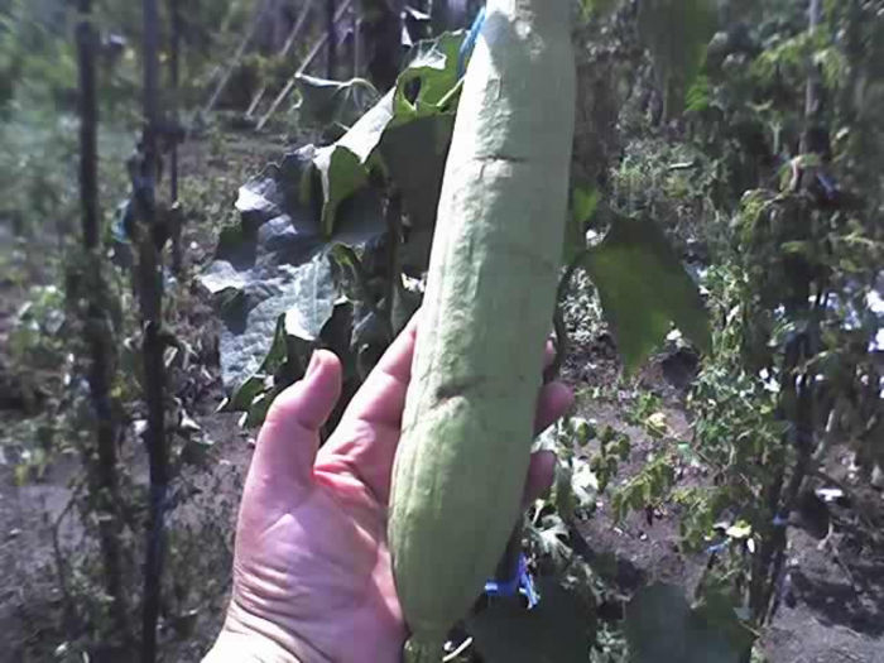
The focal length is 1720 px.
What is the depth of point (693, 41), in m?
0.958
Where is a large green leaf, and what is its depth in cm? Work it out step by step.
Pixel: (280, 263)
Edges: (225, 382), (313, 152)
Size in pixels = sqrt((313 - 225)^2 + (382 - 152)^2) = 246 px
Real size ≈ 15.2 cm
Depth = focal length * real size / size in pixels = 1720 * 15.2 / 246 = 106.3 cm
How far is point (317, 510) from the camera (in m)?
1.042
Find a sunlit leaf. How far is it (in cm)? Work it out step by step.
Pixel: (644, 291)
Edges: (613, 222), (701, 350)
Size in pixels = sqrt((701 - 613)^2 + (350 - 222)^2) = 155 px
Real size ≈ 9.4 cm
Depth = focal length * real size / size in pixels = 1720 * 9.4 / 155 = 104.3 cm
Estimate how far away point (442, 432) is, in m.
0.842
